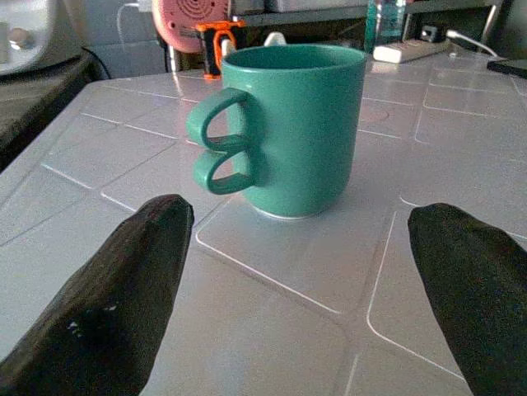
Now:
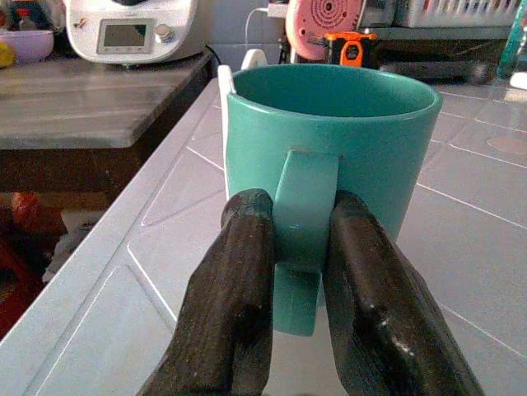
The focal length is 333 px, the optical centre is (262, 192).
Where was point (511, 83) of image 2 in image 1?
[374, 57]
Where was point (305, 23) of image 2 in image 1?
[174, 16]
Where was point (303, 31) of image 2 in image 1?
[173, 24]
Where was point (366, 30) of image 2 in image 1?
[234, 18]
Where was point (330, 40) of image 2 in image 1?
[201, 31]
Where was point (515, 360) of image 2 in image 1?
[325, 317]
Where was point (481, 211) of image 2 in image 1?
hidden
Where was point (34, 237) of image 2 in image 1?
out of view
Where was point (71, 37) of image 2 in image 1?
out of view
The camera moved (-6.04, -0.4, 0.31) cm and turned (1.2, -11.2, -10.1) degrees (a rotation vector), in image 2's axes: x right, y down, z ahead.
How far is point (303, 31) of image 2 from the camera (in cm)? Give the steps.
In image 1: (173, 24)
Lens distortion: small
Corrected for the turn = (173, 24) rotated by (-1.2, 11.2, 10.1) degrees = (269, 30)
Shift in x = 269 - 303 = -34 px
Pixels from centre = 269 - 262 = 7 px
Depth = (focal length * move right - pixels from centre * move ahead) / shift = (333 * (-6.04) - 7 * 0.31) / (-34) = (-2011.32 - 2.17) / (-34) = -2013.49 / (-34) = 59.2 cm
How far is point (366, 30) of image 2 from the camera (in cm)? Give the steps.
In image 1: (234, 18)
Lens distortion: small
Corrected for the turn = (234, 18) rotated by (-1.2, 11.2, 10.1) degrees = (329, 28)
Shift in x = 329 - 366 = -37 px
Pixels from centre = 329 - 262 = 67 px
Depth = (focal length * move right - pixels from centre * move ahead) / shift = (333 * (-6.04) - 67 * 0.31) / (-37) = (-2011.32 - 20.77) / (-37) = -2032.09 / (-37) = 54.9 cm
